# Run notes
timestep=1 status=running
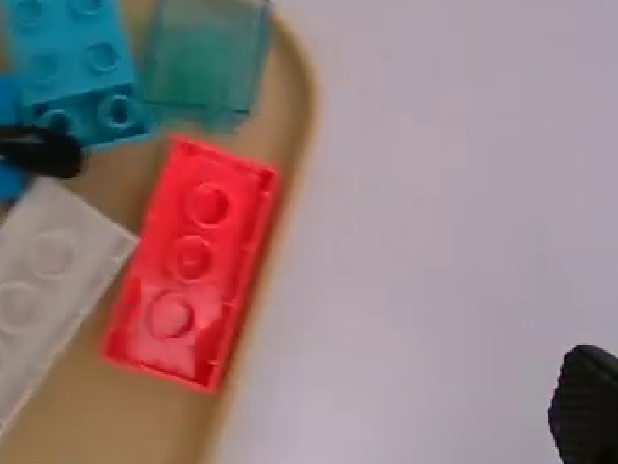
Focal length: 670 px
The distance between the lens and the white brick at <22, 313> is 0.17 m.
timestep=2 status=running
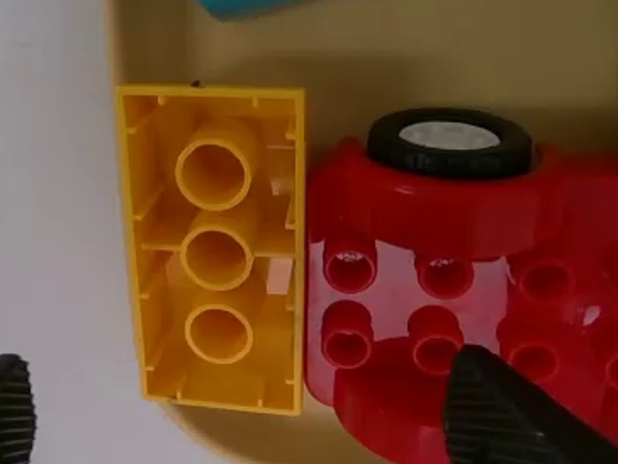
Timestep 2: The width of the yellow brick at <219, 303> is 0.03 m.
